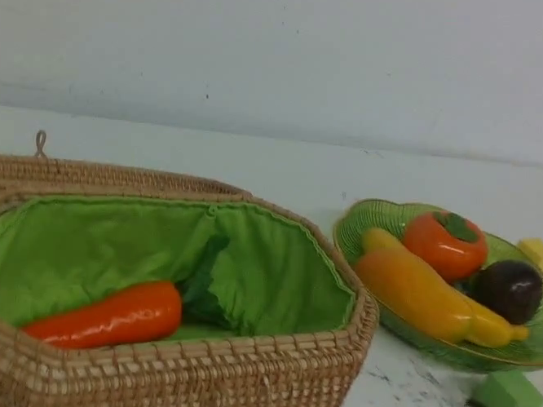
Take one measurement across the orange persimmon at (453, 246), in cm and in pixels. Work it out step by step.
True span ≈ 7.9 cm
Opposite edges: (417, 217), (480, 268)
Span in the image = √((480 - 417)² + (268 - 217)²) = 81 px
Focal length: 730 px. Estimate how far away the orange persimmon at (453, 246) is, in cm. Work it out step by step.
Depth = focal length · true span / span in the image = 730 · 7.9 / 81 = 71.2 cm
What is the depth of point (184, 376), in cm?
39.1
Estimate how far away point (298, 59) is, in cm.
90.9
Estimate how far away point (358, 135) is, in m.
1.01
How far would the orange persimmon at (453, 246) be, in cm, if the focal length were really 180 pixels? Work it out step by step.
Depth = focal length · true span / span in the image = 180 · 7.9 / 81 = 17.6 cm
